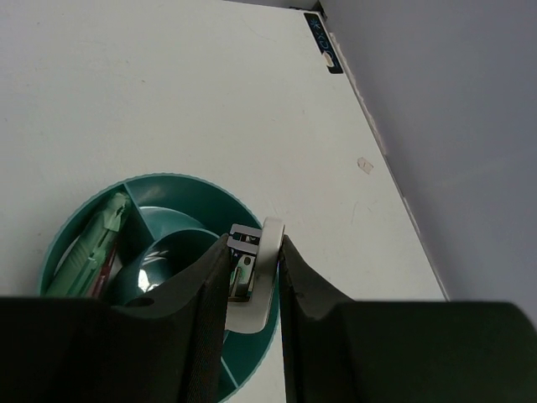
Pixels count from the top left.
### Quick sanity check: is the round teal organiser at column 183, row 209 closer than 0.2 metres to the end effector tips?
Yes

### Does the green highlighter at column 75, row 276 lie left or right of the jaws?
Left

